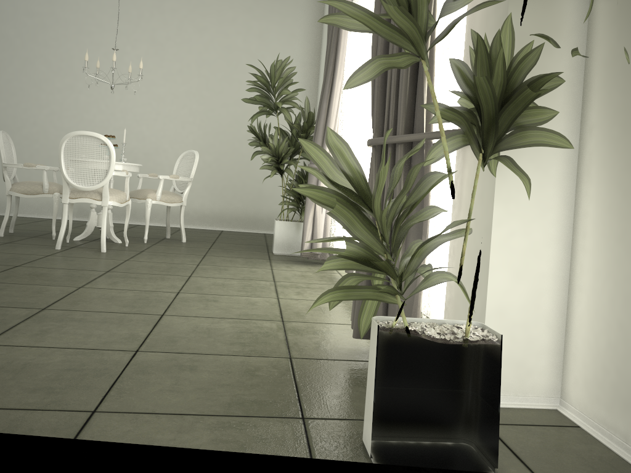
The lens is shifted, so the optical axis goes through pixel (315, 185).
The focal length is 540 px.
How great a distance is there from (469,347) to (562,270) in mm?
581

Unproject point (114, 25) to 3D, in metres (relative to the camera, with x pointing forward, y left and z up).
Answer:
(7.96, 2.94, 2.33)

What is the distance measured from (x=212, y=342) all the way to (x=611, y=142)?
1744 mm

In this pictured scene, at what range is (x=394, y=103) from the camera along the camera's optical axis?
7.73 feet

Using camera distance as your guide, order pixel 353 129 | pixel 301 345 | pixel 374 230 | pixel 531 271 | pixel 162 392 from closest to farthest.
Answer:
pixel 374 230 → pixel 162 392 → pixel 531 271 → pixel 301 345 → pixel 353 129

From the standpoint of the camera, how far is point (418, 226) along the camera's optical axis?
2229mm

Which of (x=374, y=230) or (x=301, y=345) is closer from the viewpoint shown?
(x=374, y=230)

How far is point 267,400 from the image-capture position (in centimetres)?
178

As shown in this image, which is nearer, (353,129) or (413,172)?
(413,172)

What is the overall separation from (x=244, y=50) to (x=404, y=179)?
637 centimetres

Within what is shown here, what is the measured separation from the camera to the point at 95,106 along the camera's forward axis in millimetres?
7919

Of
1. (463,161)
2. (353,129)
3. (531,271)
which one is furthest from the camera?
(353,129)

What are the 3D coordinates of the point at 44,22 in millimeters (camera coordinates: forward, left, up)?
(7847, 3915, 2347)

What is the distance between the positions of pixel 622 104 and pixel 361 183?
890 millimetres

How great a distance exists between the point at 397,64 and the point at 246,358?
1290 mm

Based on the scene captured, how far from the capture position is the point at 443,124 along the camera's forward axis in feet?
7.69

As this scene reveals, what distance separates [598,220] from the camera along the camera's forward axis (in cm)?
180

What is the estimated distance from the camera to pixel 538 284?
75.8 inches

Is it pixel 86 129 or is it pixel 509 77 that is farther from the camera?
pixel 86 129

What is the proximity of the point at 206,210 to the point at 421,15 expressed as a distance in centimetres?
680

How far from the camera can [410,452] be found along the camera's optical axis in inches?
58.7

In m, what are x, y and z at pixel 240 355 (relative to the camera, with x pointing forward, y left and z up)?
(2.22, 0.31, -0.70)

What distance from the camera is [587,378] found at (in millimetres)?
1793
